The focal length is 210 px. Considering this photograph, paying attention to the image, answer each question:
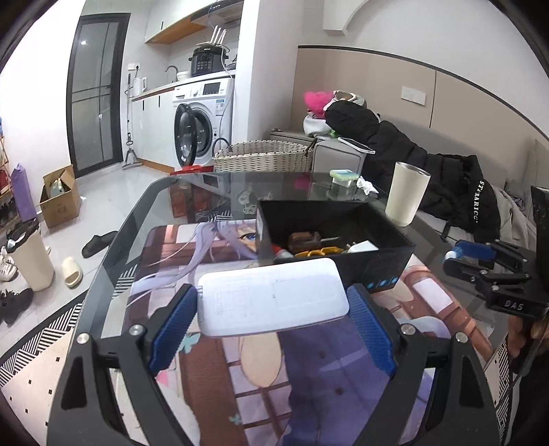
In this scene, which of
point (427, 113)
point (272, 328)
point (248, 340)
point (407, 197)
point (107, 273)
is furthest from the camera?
point (427, 113)

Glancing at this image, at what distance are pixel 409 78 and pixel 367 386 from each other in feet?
5.207

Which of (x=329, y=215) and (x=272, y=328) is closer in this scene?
(x=272, y=328)

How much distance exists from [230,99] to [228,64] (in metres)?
0.280

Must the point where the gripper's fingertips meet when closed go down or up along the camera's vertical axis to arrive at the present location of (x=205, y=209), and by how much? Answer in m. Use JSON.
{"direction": "up", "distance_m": 0.071}

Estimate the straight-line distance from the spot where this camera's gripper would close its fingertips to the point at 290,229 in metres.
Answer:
0.177

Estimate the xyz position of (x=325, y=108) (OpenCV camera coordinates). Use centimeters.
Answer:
(29.0, -66.7, 100.9)

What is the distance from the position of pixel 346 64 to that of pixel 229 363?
1.677m

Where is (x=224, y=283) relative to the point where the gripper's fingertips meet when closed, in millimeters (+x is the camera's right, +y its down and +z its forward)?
(-27, -3, -15)

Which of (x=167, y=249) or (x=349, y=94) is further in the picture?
(x=349, y=94)

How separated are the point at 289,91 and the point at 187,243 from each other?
151.3 centimetres

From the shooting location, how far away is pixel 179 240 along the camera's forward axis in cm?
30.5

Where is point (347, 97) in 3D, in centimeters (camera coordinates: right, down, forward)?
(47.2, -82.9, 109.5)

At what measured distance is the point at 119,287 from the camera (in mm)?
208

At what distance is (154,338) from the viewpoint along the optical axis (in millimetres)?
64

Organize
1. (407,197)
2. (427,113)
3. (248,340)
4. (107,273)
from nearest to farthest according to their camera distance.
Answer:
(248,340) < (107,273) < (407,197) < (427,113)

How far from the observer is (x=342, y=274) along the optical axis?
20.6 cm

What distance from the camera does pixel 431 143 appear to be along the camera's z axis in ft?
3.281

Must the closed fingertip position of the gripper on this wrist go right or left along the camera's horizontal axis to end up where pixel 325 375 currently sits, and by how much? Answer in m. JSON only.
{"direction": "right", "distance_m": 0.048}

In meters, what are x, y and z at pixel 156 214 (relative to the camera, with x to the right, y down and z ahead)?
(-0.230, -0.028, 0.371)

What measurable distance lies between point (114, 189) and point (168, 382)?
2066 millimetres

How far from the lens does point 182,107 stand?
1.140 m

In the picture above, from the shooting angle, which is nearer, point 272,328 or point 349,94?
point 272,328

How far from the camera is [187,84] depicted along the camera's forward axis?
1.216 m

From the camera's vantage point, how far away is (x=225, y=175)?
1.910ft

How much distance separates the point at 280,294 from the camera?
114mm

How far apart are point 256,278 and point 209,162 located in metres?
1.362
